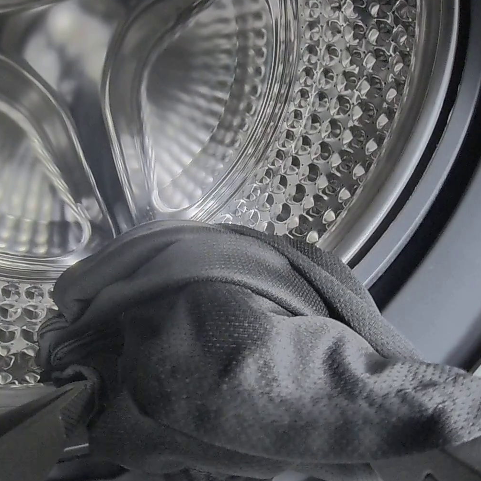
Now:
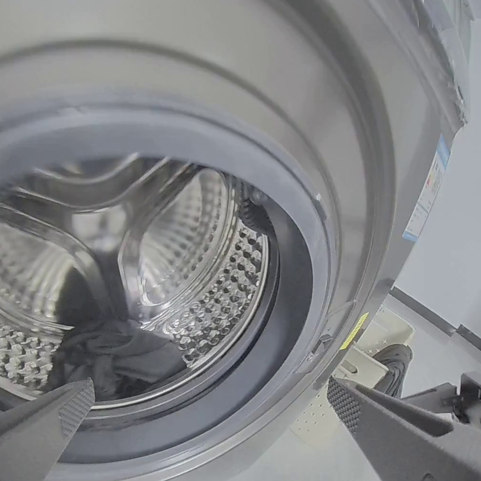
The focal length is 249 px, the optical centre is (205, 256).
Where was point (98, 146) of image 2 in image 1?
moved
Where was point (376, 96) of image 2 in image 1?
out of view
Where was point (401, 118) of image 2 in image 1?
out of view
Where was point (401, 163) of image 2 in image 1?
out of view
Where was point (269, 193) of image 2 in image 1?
moved
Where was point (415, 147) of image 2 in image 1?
out of view
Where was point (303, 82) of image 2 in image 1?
out of view
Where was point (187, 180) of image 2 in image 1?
out of view
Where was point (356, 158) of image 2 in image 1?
out of view
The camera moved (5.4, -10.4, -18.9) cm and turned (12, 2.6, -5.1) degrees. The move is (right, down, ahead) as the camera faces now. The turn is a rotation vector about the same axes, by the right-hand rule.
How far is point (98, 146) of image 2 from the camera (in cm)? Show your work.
Same point in image 1: it moved, so can't triangulate
Depth: about 7.5 cm
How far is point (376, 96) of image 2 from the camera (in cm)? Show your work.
Same point in image 1: out of view, so can't triangulate
Depth: about 11.1 cm
